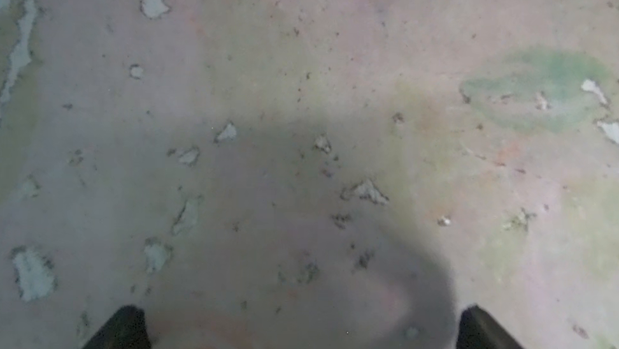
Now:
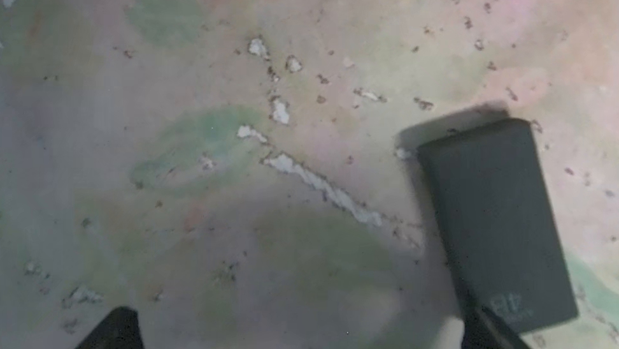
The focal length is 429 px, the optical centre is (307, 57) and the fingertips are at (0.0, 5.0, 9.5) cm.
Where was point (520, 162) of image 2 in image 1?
out of view
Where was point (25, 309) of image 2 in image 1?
[299, 185]
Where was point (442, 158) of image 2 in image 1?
out of view
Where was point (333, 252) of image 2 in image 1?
out of view
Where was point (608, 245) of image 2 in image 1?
out of view
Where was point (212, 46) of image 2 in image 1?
out of view
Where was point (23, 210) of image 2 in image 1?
[335, 79]
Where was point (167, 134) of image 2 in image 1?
[513, 59]
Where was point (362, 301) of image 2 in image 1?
out of view
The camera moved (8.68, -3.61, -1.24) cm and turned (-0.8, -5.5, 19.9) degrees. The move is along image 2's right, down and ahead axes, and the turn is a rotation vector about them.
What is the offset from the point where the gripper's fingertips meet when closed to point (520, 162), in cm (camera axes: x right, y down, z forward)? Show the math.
In image 1: out of view, so can't triangulate
Depth by eye ≈ 9.6 cm
Right of the camera ≈ 4.8 cm
Down from the camera ≈ 2.2 cm
Offset = (right, down, depth) − fingertips = (4.8, 2.2, 9.6) − (0.0, 5.0, 9.5) = (4.8, -2.8, 0.1) cm
Is that point where the fingertips would close? no
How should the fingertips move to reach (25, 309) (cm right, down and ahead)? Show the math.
In image 1: (299, 185)
Lens distortion: small
With the camera's turn undone = (299, 185) rotated by (0.8, 5.5, -19.9) degrees = (383, 168)
Shift in x = 383 − 25 = 358 px
Pixels from centre = 383 − 307 = 76 px
Depth = (focal length × move right − pixels from centre × move ahead) / shift = (429 × 8.68 − 76 × (-1.24)) / 358 = (3723.72 − (-94.24)) / 358 = 3817.96 / 358 = 10.7 cm
Right of the camera ≈ -7.1 cm
Down from the camera ≈ 5.9 cm
Offset = (right, down, depth) − fingertips = (-7.1, 5.9, 10.7) − (0.0, 5.0, 9.5) = (-7.1, 0.9, 1.2) cm
Is that point where the fingertips would close? no
